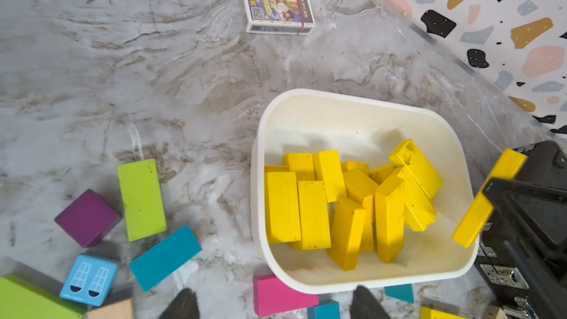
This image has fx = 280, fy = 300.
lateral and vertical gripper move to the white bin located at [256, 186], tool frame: 0.015 m to the left, 0.038 m down
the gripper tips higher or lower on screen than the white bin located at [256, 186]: lower
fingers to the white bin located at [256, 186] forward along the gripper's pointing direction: 0.118 m
